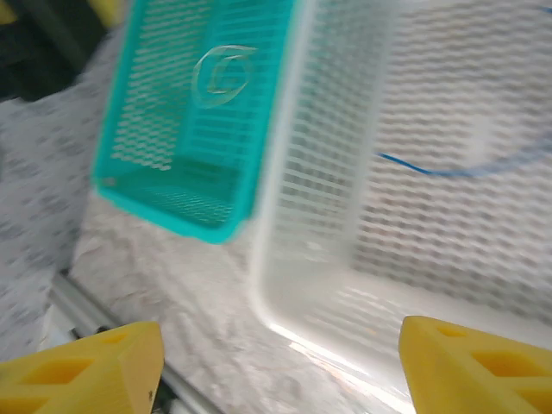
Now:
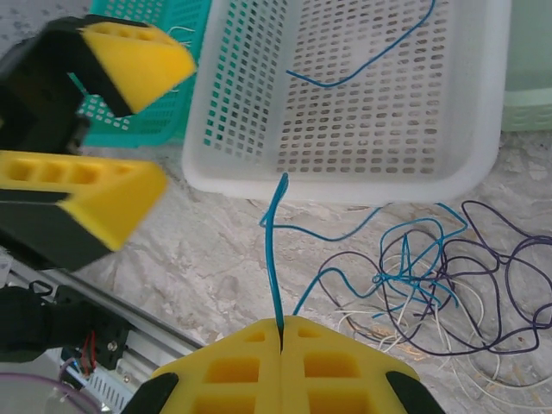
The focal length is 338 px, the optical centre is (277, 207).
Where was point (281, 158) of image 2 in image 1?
[359, 253]
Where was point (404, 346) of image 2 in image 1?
out of view
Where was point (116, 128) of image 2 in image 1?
[156, 170]
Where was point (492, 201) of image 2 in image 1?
out of view
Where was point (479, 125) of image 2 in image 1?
out of view
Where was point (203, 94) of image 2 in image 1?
[273, 194]
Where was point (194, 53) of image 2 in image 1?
[261, 131]
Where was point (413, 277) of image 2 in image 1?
out of view
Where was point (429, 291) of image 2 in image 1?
out of view
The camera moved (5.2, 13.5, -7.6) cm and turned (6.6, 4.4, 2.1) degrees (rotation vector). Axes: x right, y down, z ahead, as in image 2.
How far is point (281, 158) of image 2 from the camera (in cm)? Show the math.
Match in image 1: (359, 253)
Lens distortion: small
Without the rotation = (359, 253) rotated by (-6.6, -4.4, -2.1) degrees = (336, 290)
Shift in y = 290 − 158 = 132 px
Pixels from centre = 290 − 207 = 83 px
Depth = (focal length × move down − pixels from centre × move ahead) ÷ shift = (338 × 13.5 − 83 × (-7.6)) ÷ 132 = (4563 − (-630.8)) ÷ 132 = 5193.8 ÷ 132 = 39.3 cm
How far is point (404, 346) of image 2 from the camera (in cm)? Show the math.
Match in image 1: out of view, so can't triangulate
Depth ≈ 29.3 cm
